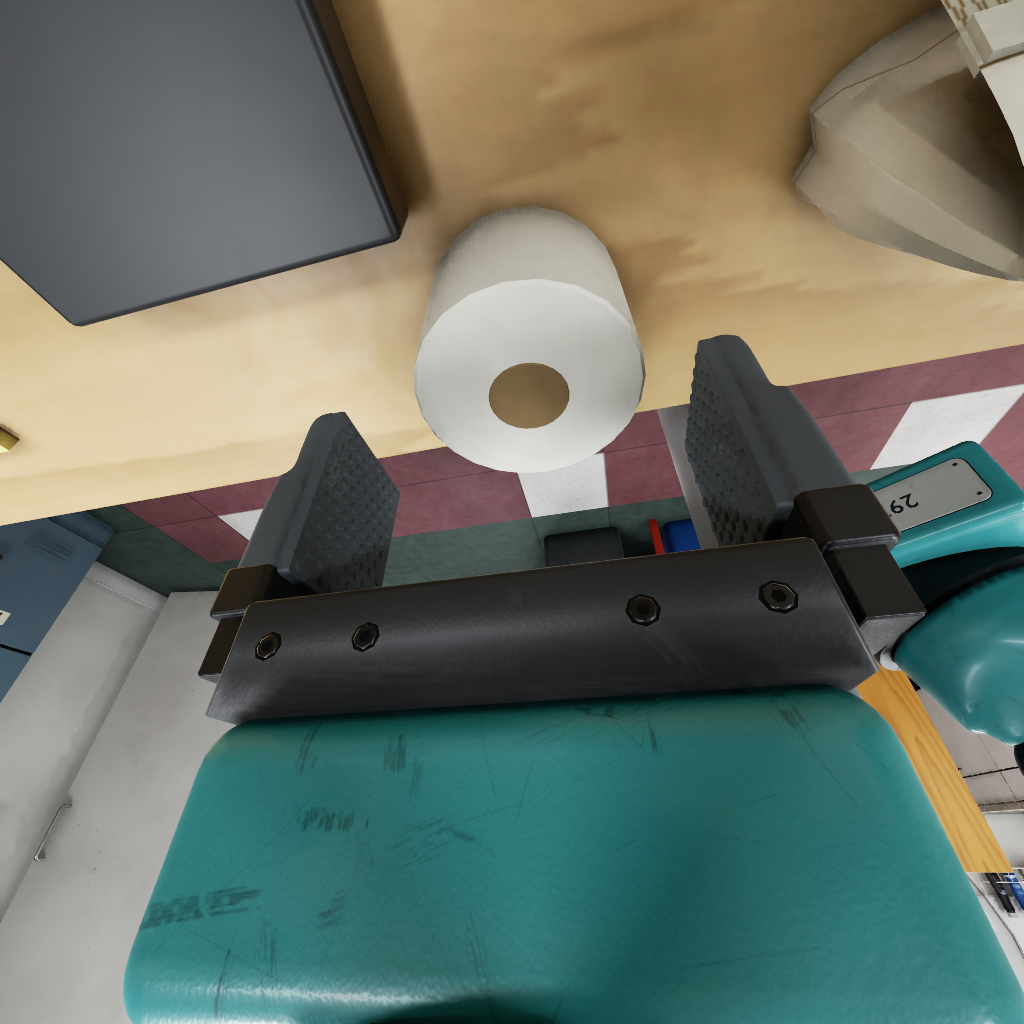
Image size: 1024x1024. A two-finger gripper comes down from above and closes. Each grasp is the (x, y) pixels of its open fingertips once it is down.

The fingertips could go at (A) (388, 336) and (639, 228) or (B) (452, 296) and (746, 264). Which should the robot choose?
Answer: A

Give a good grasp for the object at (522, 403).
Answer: [[398, 349], [658, 331]]

